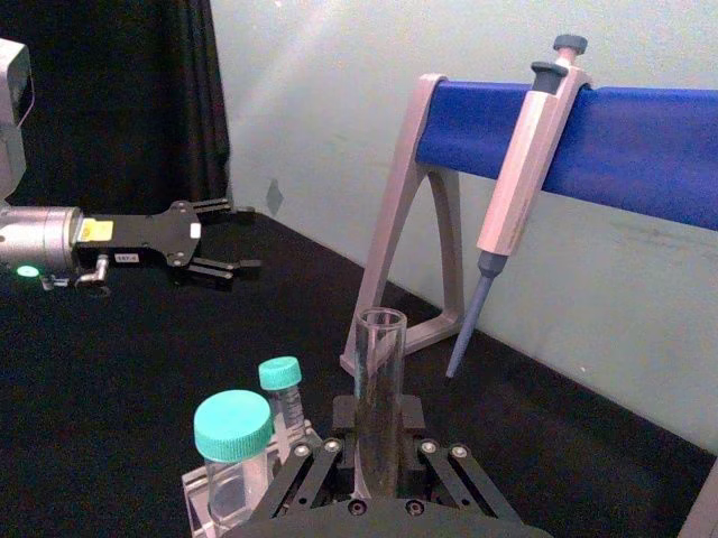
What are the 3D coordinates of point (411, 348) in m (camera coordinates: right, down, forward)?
(0.058, 0.083, 0.464)

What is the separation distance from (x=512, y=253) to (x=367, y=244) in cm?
38.4

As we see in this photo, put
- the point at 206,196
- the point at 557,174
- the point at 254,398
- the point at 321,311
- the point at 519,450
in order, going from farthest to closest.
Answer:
1. the point at 206,196
2. the point at 321,311
3. the point at 519,450
4. the point at 557,174
5. the point at 254,398

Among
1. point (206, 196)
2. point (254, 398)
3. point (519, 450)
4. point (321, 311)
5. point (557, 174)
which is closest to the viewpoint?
point (254, 398)

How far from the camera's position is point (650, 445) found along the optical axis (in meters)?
0.352

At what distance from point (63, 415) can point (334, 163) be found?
1.561 feet

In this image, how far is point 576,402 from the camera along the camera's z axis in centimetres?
39.9

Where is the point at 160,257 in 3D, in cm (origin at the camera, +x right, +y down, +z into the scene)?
(-16.4, -1.0, 37.1)

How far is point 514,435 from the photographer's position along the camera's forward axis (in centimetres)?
36.3

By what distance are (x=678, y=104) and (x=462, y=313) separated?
0.307m

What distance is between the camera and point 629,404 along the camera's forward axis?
39.7 cm

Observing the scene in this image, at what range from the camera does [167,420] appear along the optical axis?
367 millimetres

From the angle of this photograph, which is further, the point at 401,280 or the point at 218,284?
the point at 401,280

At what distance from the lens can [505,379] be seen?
0.429 meters

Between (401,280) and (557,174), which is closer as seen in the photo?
(557,174)

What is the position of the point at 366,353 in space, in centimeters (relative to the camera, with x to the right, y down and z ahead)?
(0.3, 2.6, 13.8)

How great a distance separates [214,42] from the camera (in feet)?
2.946

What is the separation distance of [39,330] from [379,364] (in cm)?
50.5

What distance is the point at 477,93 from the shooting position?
330mm

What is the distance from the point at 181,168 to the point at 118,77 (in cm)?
20.8

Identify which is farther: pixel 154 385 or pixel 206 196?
pixel 206 196

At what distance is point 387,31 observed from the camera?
532mm

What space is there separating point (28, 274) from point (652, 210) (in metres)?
0.440
